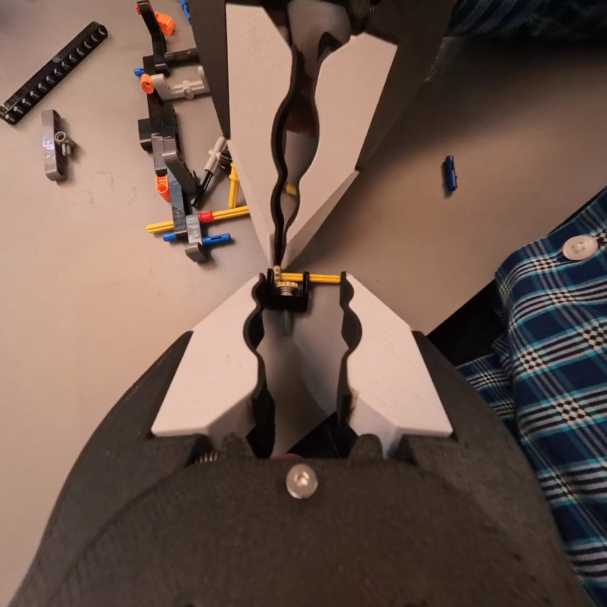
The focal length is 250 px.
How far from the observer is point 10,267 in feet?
0.518

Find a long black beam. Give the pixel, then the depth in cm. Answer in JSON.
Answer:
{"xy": [52, 72], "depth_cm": 18.5}

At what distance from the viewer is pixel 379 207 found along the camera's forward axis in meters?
0.164

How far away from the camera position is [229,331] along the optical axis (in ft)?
0.302

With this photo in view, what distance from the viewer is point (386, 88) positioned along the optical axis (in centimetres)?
9.6

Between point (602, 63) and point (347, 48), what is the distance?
0.789 ft

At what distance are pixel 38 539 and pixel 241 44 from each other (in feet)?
0.787

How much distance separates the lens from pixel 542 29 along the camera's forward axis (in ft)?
0.575

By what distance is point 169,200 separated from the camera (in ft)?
0.549

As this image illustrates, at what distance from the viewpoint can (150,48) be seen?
196 millimetres

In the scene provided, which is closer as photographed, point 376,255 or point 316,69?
point 316,69

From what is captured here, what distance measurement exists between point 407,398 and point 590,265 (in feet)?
0.340

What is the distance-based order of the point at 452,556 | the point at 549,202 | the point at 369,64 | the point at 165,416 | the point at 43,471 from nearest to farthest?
the point at 452,556, the point at 165,416, the point at 369,64, the point at 43,471, the point at 549,202

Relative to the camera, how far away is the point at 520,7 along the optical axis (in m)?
0.150

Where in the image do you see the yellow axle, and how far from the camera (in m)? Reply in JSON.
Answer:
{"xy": [325, 278], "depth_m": 0.150}

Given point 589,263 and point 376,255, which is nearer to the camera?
point 589,263

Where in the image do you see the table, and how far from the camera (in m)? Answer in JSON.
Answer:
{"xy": [82, 295], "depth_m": 0.154}

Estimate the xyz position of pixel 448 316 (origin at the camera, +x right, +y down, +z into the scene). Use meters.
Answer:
(0.084, 0.007, 0.148)

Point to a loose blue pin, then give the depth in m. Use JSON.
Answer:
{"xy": [450, 172], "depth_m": 0.162}

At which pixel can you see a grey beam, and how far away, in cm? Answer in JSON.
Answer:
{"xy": [54, 144], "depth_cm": 16.9}

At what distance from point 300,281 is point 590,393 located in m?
0.128

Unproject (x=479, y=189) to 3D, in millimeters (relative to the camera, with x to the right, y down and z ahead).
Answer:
(115, -75, 166)
